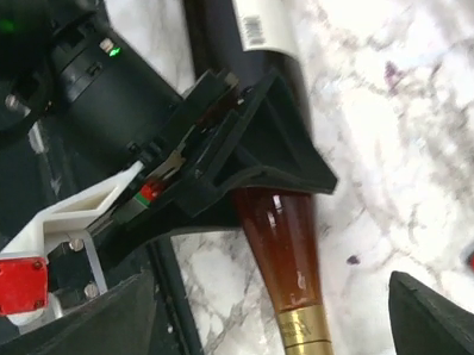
Which edge of the image, left or right, is the gripper closer to than the white bracket is?
=> right
Counting pixel columns from the left edge, does the white bracket come after the middle column?
=> no
